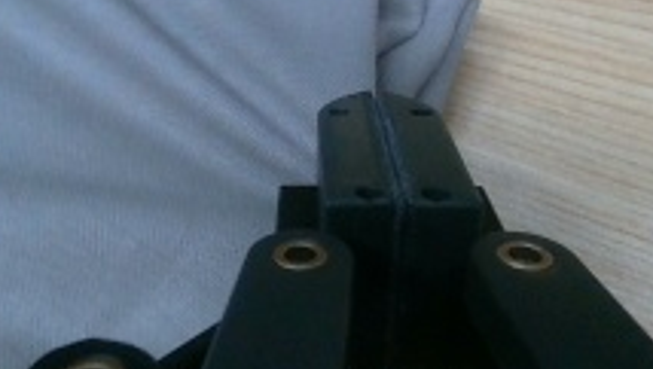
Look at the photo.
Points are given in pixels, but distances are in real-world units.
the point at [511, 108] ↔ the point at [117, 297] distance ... 9.0 centimeters
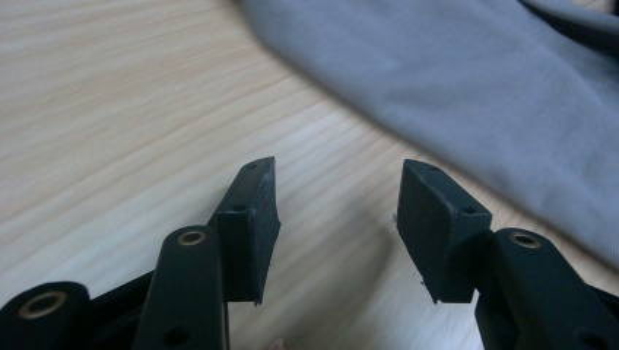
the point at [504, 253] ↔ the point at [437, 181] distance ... 2.4 centimeters
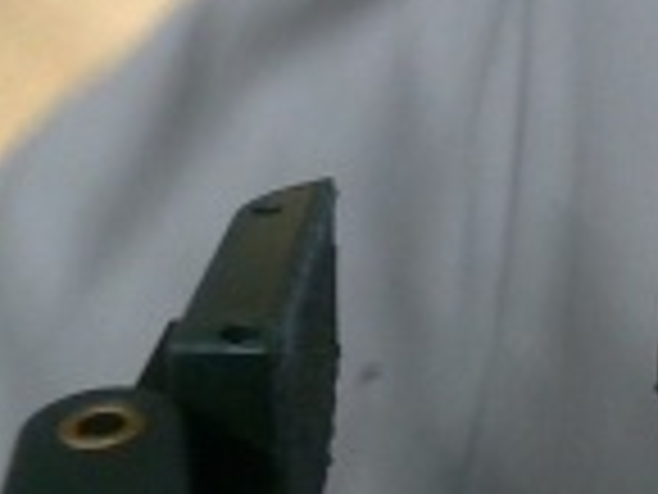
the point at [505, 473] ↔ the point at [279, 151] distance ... 8.2 centimeters
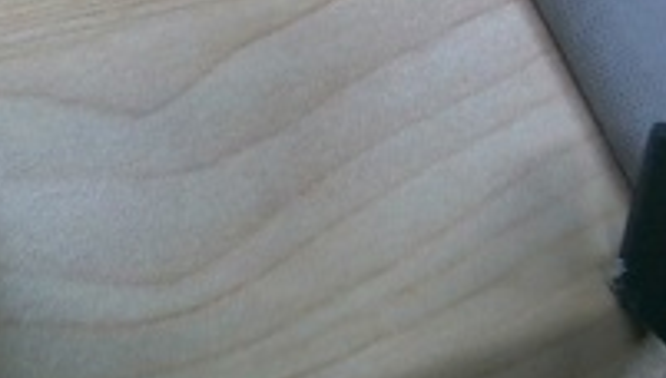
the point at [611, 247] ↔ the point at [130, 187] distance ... 6.6 centimeters
